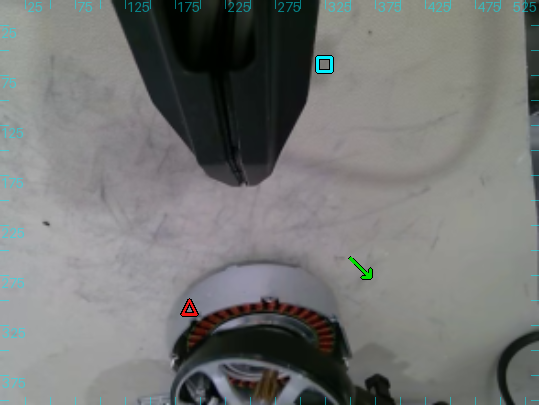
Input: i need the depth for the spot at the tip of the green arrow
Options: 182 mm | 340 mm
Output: 182 mm
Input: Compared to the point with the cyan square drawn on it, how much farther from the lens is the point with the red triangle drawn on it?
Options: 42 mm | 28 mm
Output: 42 mm
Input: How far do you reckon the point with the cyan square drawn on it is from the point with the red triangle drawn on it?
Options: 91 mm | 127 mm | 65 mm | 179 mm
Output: 127 mm
